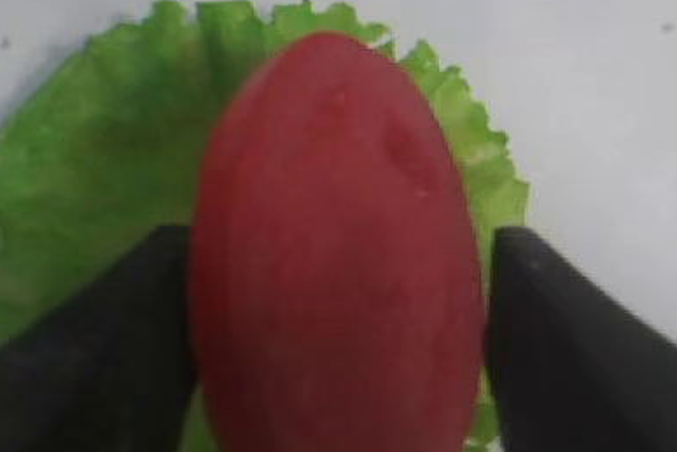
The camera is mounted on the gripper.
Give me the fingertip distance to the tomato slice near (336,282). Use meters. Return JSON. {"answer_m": 0.009}
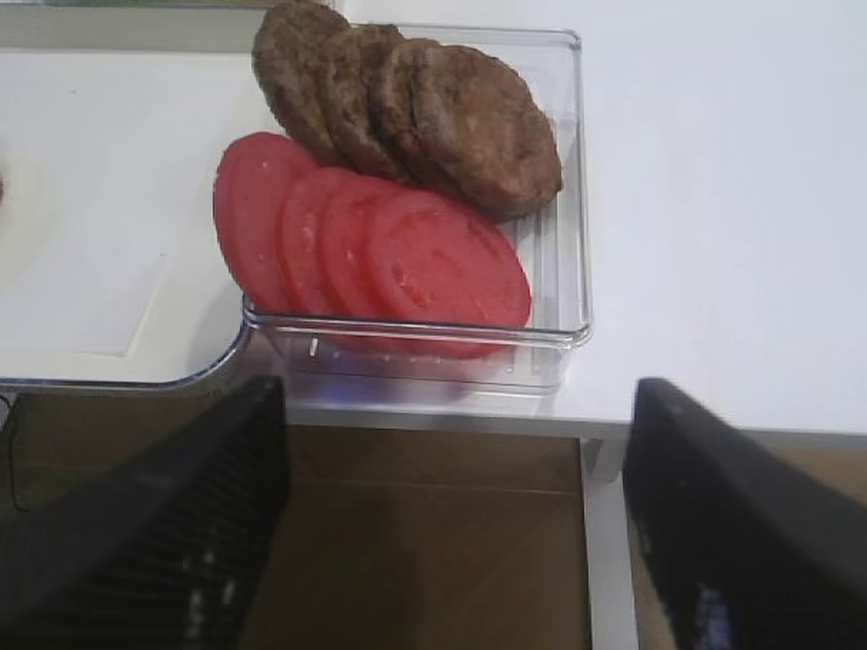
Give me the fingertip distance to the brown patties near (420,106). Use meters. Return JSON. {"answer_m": 0.210}
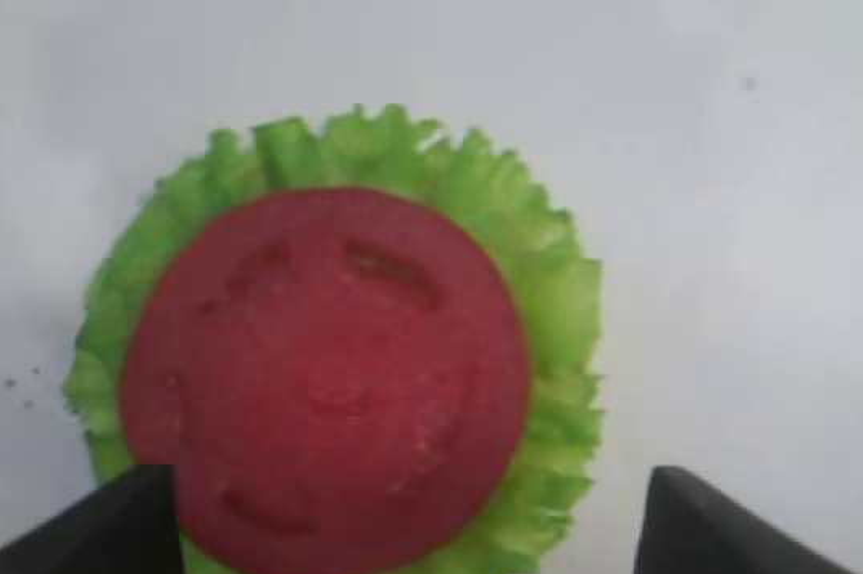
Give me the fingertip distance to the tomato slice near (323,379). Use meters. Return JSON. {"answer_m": 0.044}
